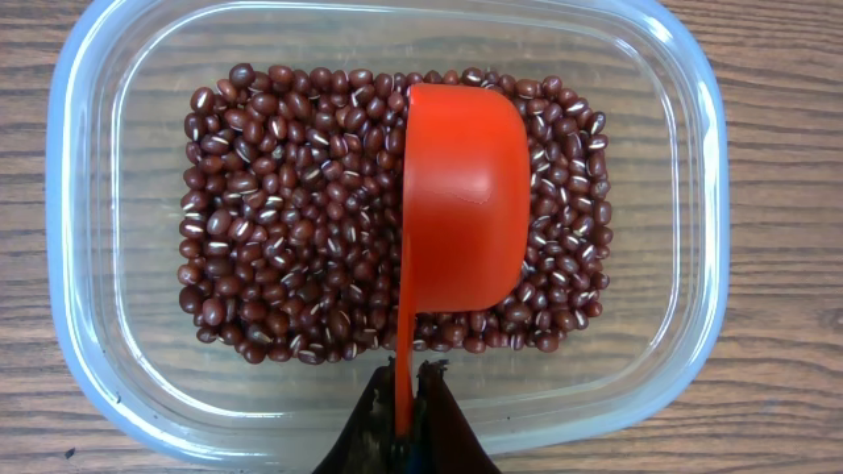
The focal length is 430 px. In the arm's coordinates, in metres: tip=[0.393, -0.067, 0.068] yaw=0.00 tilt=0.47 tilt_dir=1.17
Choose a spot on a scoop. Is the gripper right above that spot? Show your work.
Scoop: pixel (466, 159)
Where the gripper would land: (393, 346)
Offset right in the picture ≈ 0.010 m
Offset up in the picture ≈ 0.051 m
Picture right, in the arm's axes = (cos(yaw), sin(yaw)) = (cos(0.00), sin(0.00)) = (1.000, 0.000)
Picture up, in the arm's axes = (-sin(yaw), cos(yaw)) = (0.000, 1.000)
Move = offset right × picture right + offset up × picture up = 0.010 × (1.000, 0.000) + 0.051 × (0.000, 1.000) = (0.010, 0.051) m
Goal = tip + move = (0.393, -0.067) + (0.010, 0.051) = (0.403, -0.016) m
Distance to move = √(0.010² + 0.051²) = 0.052 m
Lined up (within 0.02 m)? 0.052 ≥ 0.02, so no
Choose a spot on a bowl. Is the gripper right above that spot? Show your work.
Bowl: pixel (220, 412)
Where the gripper would land: (393, 346)
Offset right in the picture ≈ -0.060 m
Offset up in the picture ≈ -0.032 m
Picture right, in the arm's axes = (cos(yaw), sin(yaw)) = (cos(0.00), sin(0.00)) = (1.000, 0.000)
Picture up, in the arm's axes = (-sin(yaw), cos(yaw)) = (0.000, 1.000)
Move = offset right × picture right + offset up × picture up = -0.060 × (1.000, 0.000) + (-0.032) × (0.000, 1.000) = (-0.060, -0.032) m
Goal = tip + move = (0.393, -0.067) + (-0.060, -0.032) = (0.333, -0.099) m
Distance to move = √((-0.060)² + (-0.032)²) = 0.068 m
Lined up (within 0.02 m)? 0.068 ≥ 0.02, so no
